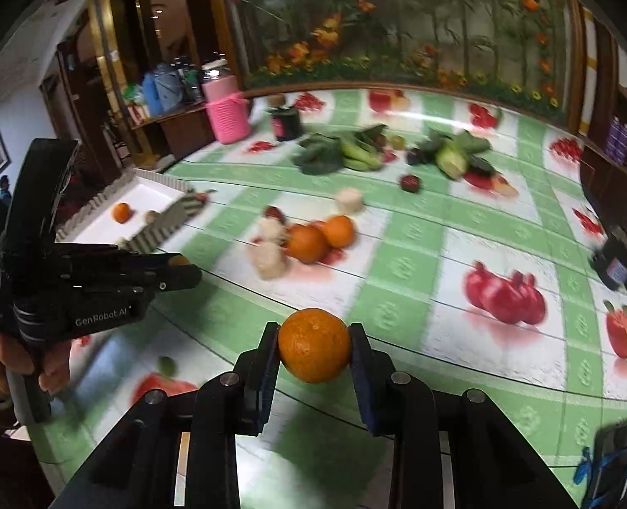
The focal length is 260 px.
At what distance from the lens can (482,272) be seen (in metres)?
0.189

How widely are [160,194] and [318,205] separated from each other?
0.261m

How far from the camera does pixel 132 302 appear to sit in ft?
0.366

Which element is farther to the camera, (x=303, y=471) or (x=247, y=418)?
(x=303, y=471)

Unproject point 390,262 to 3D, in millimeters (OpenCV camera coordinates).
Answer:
(65, 6, 210)

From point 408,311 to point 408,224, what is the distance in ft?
0.324

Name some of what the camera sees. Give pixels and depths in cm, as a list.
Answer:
- orange (314, 344): 9.4 cm

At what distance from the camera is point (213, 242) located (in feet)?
0.849

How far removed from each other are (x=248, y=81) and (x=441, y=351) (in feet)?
5.145

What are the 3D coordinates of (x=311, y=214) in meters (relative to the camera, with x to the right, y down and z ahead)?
(-0.002, -0.042, 0.269)

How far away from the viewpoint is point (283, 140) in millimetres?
441

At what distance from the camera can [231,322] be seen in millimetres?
187

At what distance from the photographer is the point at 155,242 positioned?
0.261 metres

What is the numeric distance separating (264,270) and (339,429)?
0.132m

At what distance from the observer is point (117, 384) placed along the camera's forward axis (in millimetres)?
147

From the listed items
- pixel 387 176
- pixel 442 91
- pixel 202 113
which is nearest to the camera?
pixel 387 176

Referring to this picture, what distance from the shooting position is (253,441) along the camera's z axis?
12.2 centimetres

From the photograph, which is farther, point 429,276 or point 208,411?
point 429,276
